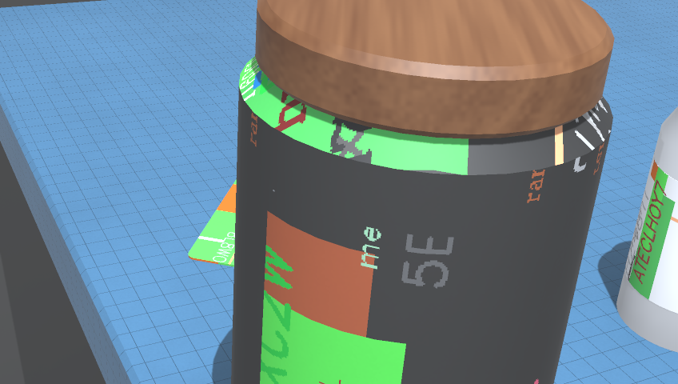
Distance of the spot at pixel (439,380) from camera < 6 inches?

No.

Distance of the spot at pixel (671,202) from camera < 8 inches?

No.

Distance of the spot at pixel (403,148) from camera < 4 inches?

No.

Distance of the spot at pixel (345,209) from camera < 4 inches?

No.

Distance of the spot at pixel (448,34) from camera < 10 inches?

Yes.

Distance of the spot at pixel (275,186) from camera < 20 inches?

Yes.

